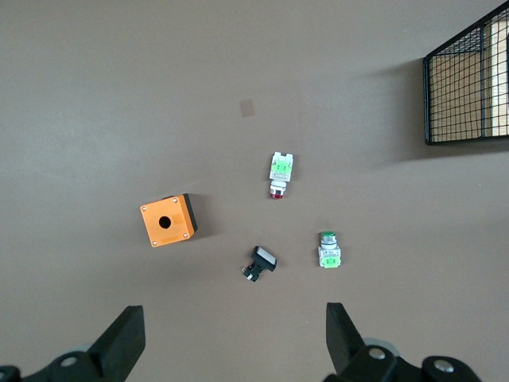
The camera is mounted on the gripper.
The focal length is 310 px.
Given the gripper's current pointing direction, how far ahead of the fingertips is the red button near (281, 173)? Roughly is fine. 40 cm in the pointing direction.
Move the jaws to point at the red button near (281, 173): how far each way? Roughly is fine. You'd go 5 cm right and 7 cm up.
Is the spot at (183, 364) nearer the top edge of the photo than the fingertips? No.
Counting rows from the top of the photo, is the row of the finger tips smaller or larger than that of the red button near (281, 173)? The row number is larger for the finger tips.
